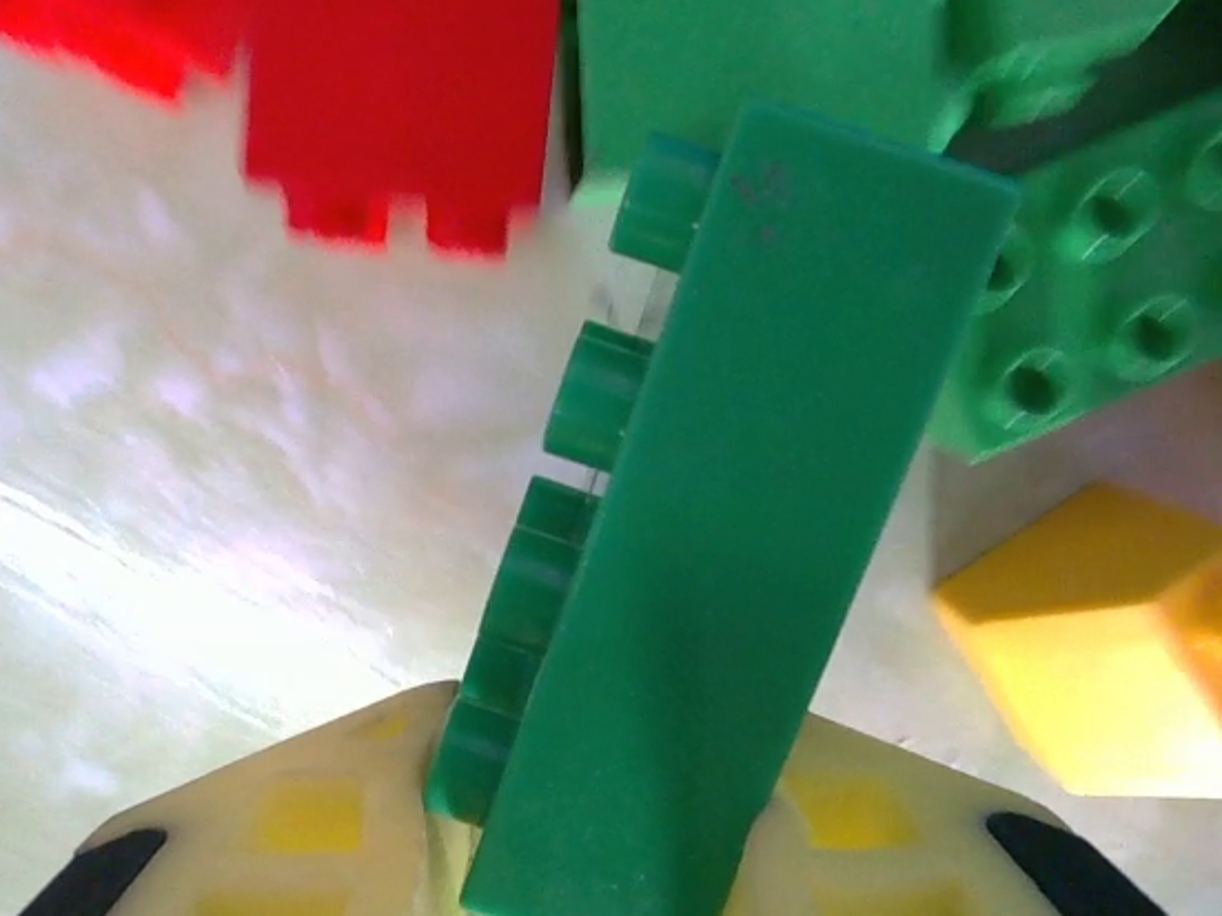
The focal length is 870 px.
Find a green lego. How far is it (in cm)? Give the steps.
Location: (1125, 278)
Edges: (1055, 162), (1151, 382)
Size in pixels = √((1151 - 1055)² + (382 - 162)²) = 240 px
Physical size ≈ 3.0 cm
Depth = focal length · physical size / size in pixels = 870 · 3.0 / 240 = 10.9 cm
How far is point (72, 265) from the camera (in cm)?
12.0
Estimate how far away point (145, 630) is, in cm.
12.7
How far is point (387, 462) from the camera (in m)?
0.126
